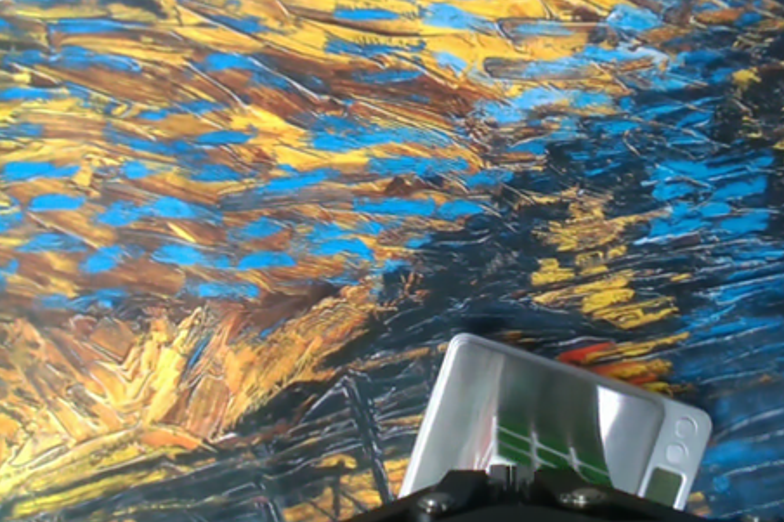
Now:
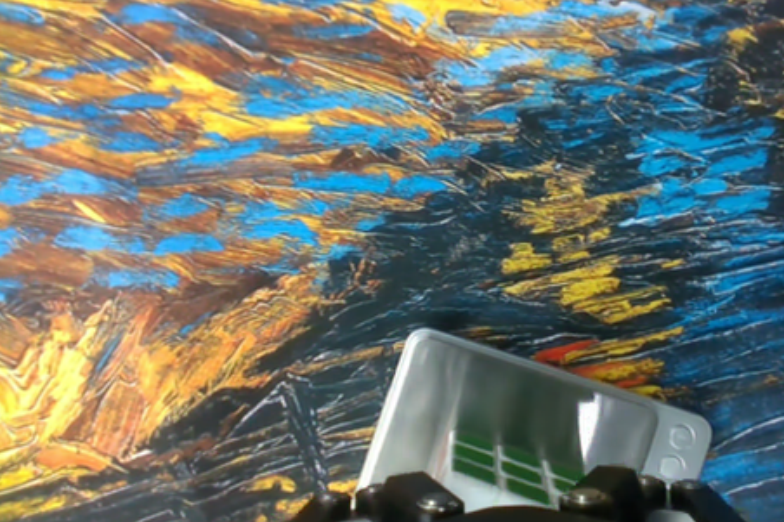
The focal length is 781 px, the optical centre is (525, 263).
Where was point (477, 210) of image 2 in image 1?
[510, 230]
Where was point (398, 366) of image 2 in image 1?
[442, 366]
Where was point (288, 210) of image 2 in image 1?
[349, 231]
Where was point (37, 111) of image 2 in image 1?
[136, 147]
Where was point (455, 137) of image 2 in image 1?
[491, 167]
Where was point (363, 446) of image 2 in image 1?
[413, 431]
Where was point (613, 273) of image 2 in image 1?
[628, 285]
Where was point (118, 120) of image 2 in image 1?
[204, 154]
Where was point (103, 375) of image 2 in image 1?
[194, 370]
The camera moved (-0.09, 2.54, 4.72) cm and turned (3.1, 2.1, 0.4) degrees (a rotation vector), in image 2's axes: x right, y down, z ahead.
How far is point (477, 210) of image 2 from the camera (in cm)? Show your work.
In image 1: (510, 230)
Lens distortion: small
Without the rotation = (510, 230) rotated by (-3.1, -2.1, -0.4) degrees = (481, 272)
Parallax in y = 272 - 210 = 62 px
Pixels from centre = 272 - 263 = 9 px
Depth = (focal length × move down - pixels from centre × move ahead) / parallax = (781 × 2.54 - 9 × 4.72) / 62 = (1983.74 - 42.48) / 62 = 1941.26 / 62 = 31.3 cm
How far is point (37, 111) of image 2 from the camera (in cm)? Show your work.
In image 1: (136, 147)
Lens distortion: small
Without the rotation = (136, 147) rotated by (-3.1, -2.1, -0.4) degrees = (102, 191)
Parallax in y = 191 - 111 = 80 px
Pixels from centre = 191 - 263 = -72 px
Depth = (focal length × move down - pixels from centre × move ahead) / parallax = (781 × 2.54 - (-72) × 4.72) / 80 = (1983.74 - (-339.84)) / 80 = 2323.58 / 80 = 29.0 cm
